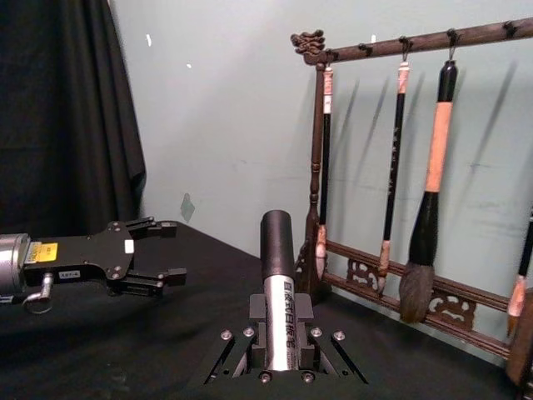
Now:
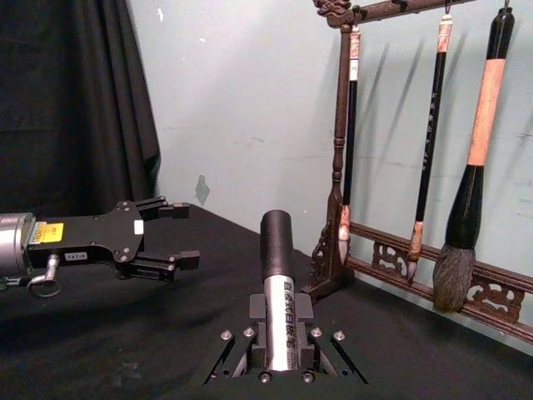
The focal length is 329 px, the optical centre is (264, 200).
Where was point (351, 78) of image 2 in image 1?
[324, 111]
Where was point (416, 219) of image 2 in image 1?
[384, 238]
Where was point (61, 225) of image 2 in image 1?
[55, 245]
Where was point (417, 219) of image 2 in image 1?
[385, 238]
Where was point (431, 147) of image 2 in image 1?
[395, 175]
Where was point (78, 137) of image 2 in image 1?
[64, 156]
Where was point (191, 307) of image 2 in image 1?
[176, 323]
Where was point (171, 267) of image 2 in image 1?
[160, 284]
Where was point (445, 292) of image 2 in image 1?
[409, 304]
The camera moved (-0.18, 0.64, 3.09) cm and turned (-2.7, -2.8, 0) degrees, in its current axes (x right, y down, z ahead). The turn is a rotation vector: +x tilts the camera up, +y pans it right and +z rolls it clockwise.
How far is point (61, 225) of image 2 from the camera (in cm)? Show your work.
Same point in image 1: (55, 245)
Lens distortion: small
Without the rotation = (55, 245) rotated by (2.7, 2.8, 0) degrees = (78, 228)
Parallax in x = 78 − 61 = 17 px
Pixels from centre = 78 − 264 = -186 px
Depth = (focal length × move right − pixels from centre × move ahead) / parallax = (329 × (-0.18) − (-186) × 3.09) / 17 = (-59.22 − (-574.74)) / 17 = 515.52 / 17 = 30.3 cm
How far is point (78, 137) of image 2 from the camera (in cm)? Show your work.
Same point in image 1: (64, 156)
Lens distortion: small
Without the rotation = (64, 156) rotated by (2.7, 2.8, 0) degrees = (84, 142)
Parallax in x = 84 − 78 = 6 px, too small to triangulate
Depth by eye ≈ 89.2 cm
